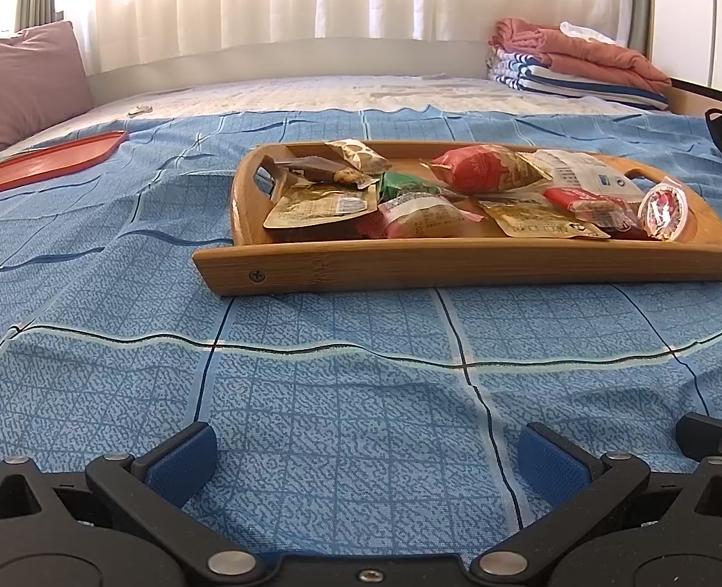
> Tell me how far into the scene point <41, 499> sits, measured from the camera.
Approximately 6.4 cm.
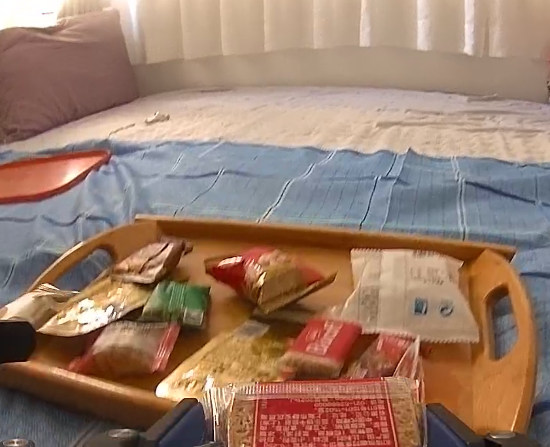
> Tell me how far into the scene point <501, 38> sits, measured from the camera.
Approximately 138.0 cm.
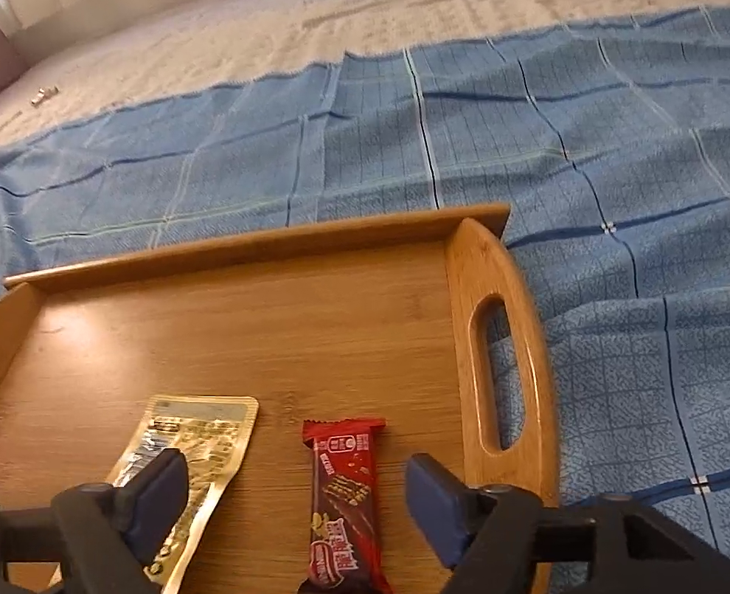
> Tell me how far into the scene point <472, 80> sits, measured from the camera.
Approximately 48.4 cm.
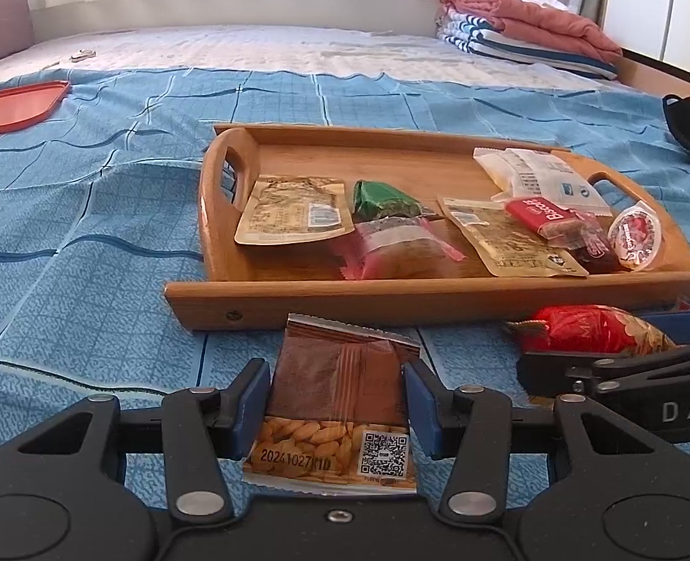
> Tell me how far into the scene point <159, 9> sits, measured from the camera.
Approximately 132.9 cm.
